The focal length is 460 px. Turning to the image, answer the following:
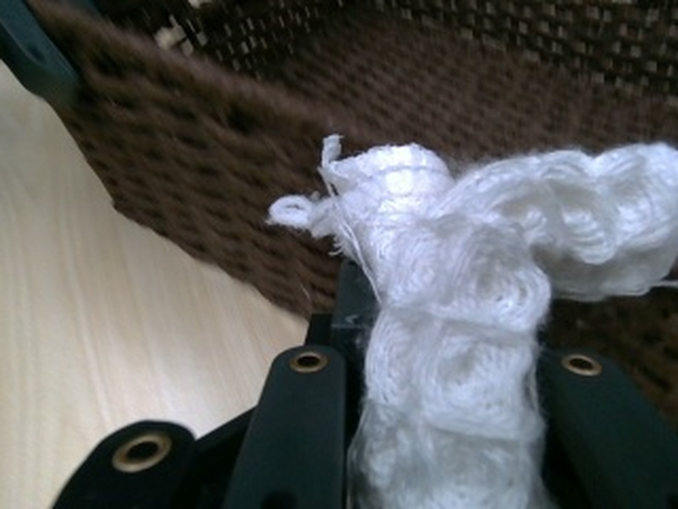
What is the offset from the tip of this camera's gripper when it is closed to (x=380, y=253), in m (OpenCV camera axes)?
(-0.010, -0.007, -0.035)

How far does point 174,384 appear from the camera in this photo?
20.1 cm

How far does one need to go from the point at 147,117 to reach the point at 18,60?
39 mm

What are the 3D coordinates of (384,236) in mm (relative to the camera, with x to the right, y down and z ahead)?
(8, -3, 77)

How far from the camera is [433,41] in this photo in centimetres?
33.9

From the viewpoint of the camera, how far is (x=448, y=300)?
0.066m

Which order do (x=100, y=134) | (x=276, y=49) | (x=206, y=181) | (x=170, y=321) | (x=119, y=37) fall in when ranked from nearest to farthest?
1. (x=119, y=37)
2. (x=206, y=181)
3. (x=100, y=134)
4. (x=170, y=321)
5. (x=276, y=49)

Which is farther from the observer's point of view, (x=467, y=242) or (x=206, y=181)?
(x=206, y=181)

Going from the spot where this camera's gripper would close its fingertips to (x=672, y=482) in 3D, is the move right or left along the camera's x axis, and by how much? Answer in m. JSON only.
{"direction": "right", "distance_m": 0.019}

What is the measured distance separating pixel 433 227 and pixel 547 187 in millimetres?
18

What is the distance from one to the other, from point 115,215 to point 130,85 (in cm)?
12.7

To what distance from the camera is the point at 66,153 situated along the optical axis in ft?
0.958

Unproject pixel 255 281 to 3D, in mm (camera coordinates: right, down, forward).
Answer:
(-37, 12, 210)

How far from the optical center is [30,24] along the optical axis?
0.148 m

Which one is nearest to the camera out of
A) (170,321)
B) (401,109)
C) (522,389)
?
(522,389)

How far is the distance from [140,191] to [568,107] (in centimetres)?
25.8

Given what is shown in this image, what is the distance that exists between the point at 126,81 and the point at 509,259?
0.451ft

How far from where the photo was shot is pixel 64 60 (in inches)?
6.01

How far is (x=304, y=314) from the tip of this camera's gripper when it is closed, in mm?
100

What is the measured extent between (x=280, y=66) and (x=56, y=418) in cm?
24.9

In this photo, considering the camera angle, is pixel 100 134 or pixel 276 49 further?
pixel 276 49

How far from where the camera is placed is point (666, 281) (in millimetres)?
73

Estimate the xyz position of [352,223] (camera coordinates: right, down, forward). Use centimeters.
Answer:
(0.3, -0.5, 8.2)

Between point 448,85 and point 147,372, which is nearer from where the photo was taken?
point 147,372

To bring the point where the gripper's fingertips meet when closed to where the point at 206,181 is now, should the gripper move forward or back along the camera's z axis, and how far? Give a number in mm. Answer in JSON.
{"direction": "forward", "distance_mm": 55}

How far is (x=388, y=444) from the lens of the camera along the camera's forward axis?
0.063 m

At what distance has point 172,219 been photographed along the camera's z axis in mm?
217
